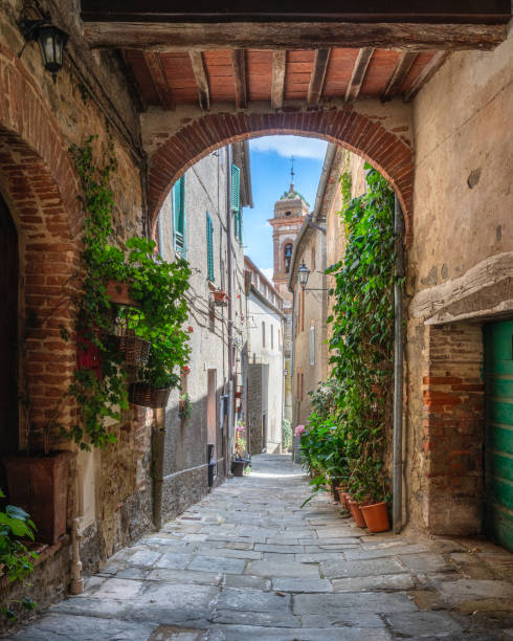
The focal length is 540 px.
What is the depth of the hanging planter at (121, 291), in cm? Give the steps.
Edges: (107, 281), (137, 304)
Physical size ≈ 26.3 cm
Size in the image = sqrt((137 - 107)^2 + (304 - 281)^2) = 38 px
Depth = focal length * physical size / size in the image = 540 * 26.3 / 38 = 373.7 cm
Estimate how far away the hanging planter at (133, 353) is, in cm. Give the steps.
Edges: (116, 351), (149, 351)
Physical size ≈ 24.0 cm
Size in the image = 149 - 116 = 33 px
Depth = focal length * physical size / size in the image = 540 * 24.0 / 33 = 392.7 cm
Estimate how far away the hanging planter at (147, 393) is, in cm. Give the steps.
Edges: (128, 390), (168, 400)
Physical size ≈ 34.2 cm
Size in the image = sqrt((168 - 128)^2 + (400 - 390)^2) = 41 px
Depth = focal length * physical size / size in the image = 540 * 34.2 / 41 = 450.4 cm
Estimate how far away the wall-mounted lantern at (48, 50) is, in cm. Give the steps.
Edges: (47, 18), (47, 71)
Physical size ≈ 27.3 cm
Size in the image = 71 - 18 = 53 px
Depth = focal length * physical size / size in the image = 540 * 27.3 / 53 = 278.2 cm
